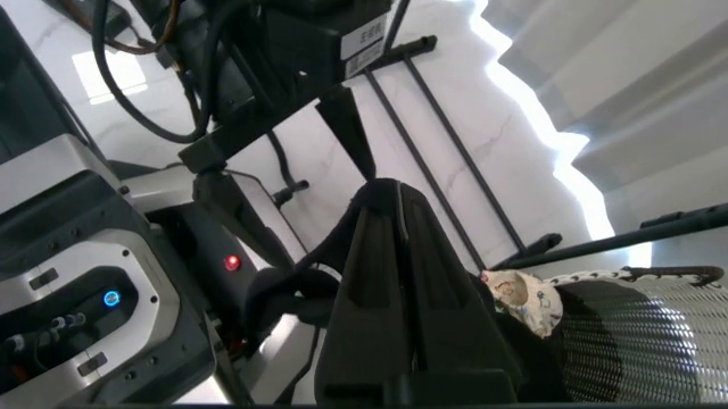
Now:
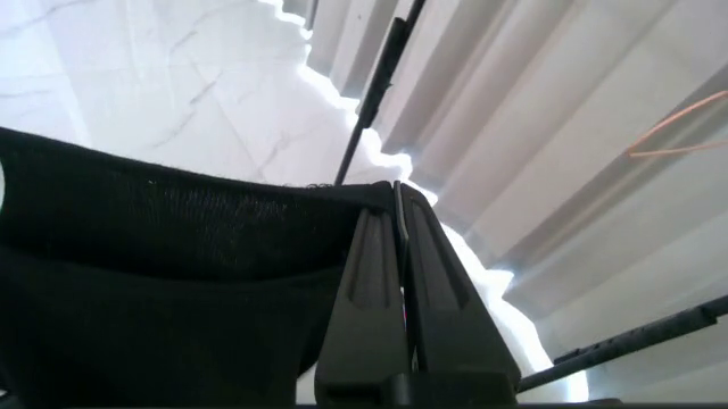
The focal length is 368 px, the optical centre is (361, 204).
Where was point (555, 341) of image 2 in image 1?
[626, 212]
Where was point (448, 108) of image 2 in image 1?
out of view
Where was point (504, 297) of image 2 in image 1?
[574, 163]
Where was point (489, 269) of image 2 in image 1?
[561, 132]
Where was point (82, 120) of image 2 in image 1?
out of view
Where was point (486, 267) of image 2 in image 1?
[558, 129]
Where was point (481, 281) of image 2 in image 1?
[550, 144]
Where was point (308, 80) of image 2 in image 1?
out of view
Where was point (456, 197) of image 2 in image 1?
[537, 42]
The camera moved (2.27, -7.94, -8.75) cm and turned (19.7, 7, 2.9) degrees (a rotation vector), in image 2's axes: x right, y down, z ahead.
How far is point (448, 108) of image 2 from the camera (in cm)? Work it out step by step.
Match in image 1: out of view, so can't triangulate
Estimated depth ~ 131.8 cm
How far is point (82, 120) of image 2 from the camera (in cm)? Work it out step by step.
Match in image 1: out of view, so can't triangulate
Estimated depth ~ 116.5 cm
